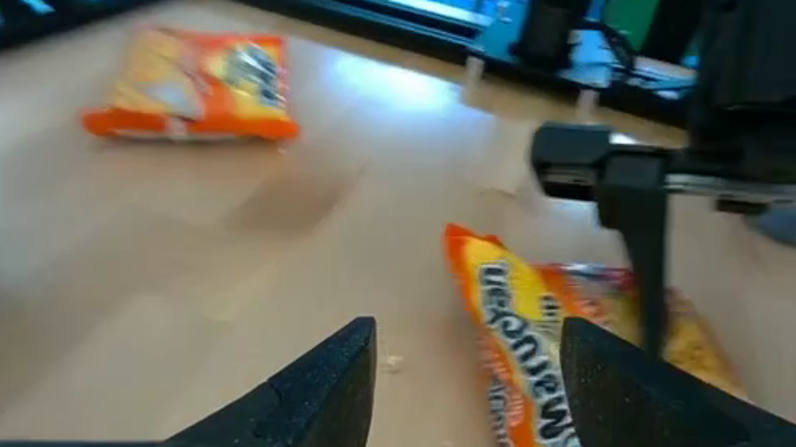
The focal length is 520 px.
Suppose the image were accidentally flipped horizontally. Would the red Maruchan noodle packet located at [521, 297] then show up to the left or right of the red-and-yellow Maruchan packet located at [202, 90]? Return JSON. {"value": "left"}
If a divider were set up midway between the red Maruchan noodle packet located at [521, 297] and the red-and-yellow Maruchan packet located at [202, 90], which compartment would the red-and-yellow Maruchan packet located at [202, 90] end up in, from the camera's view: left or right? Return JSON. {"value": "left"}
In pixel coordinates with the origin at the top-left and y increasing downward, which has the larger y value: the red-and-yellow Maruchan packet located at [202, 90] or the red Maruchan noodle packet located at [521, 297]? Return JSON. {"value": "the red Maruchan noodle packet"}
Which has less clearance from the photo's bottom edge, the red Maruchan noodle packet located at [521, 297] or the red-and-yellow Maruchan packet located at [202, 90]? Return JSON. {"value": "the red Maruchan noodle packet"}
